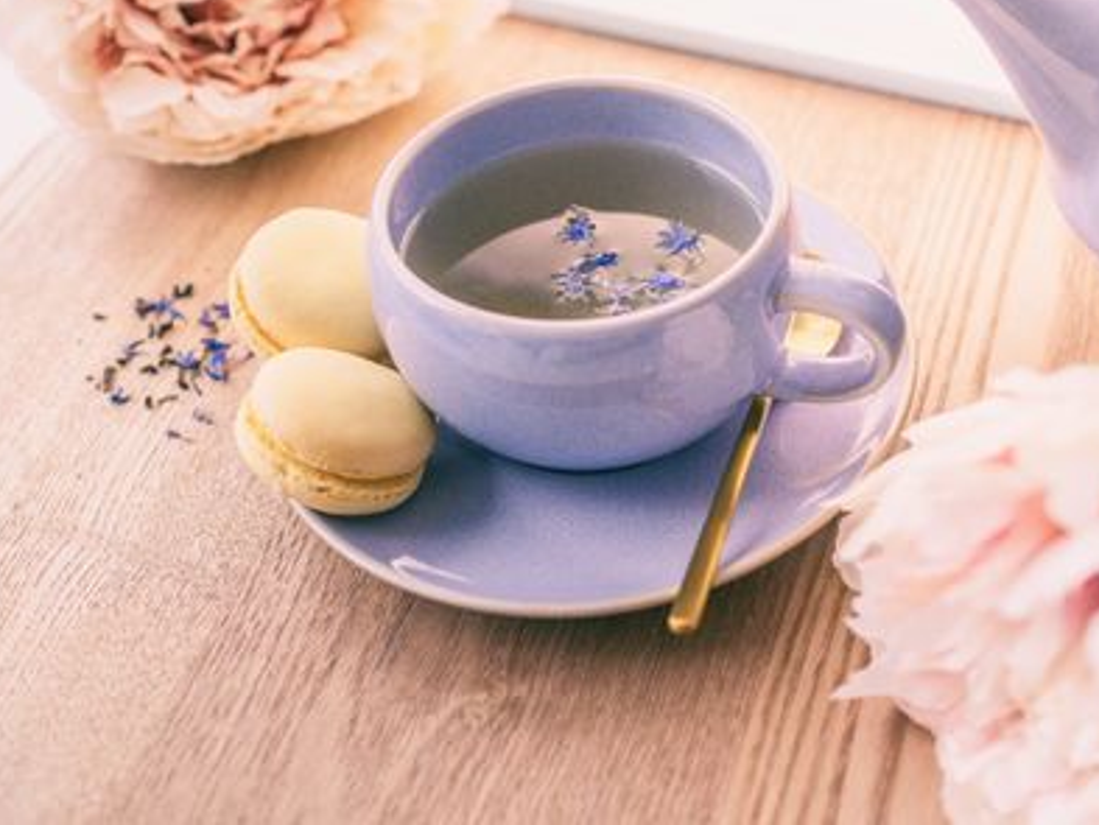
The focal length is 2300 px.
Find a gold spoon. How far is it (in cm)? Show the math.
Pixel: (734, 479)
Edge pixels: (672, 630), (812, 314)
Size in pixels = sqrt((812 - 672)**2 + (630 - 314)**2) = 346 px
True size ~ 7.8 cm
Distance from the camera = focal length * true size / size in pixels = 2300 * 7.8 / 346 = 51.8 cm
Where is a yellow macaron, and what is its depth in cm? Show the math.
Pixel: (334, 432)
Edge pixels: (244, 398), (426, 462)
Size in pixels = sqrt((426 - 244)**2 + (462 - 398)**2) = 193 px
True size ~ 4.4 cm
Distance from the camera = focal length * true size / size in pixels = 2300 * 4.4 / 193 = 52.4 cm
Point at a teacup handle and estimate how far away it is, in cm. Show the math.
Pixel: (854, 317)
Edge pixels: (834, 267), (843, 398)
Size in pixels = sqrt((843 - 834)**2 + (398 - 267)**2) = 131 px
True size ~ 3.0 cm
Distance from the camera = focal length * true size / size in pixels = 2300 * 3.0 / 131 = 52.7 cm
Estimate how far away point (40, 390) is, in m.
0.59
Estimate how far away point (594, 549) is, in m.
0.52
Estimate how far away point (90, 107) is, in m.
0.63
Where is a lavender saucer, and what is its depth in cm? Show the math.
Pixel: (625, 510)
Edge pixels: (390, 583), (910, 387)
Size in pixels = sqrt((910 - 390)**2 + (583 - 387)**2) = 556 px
True size ~ 12.8 cm
Distance from the camera = focal length * true size / size in pixels = 2300 * 12.8 / 556 = 52.9 cm
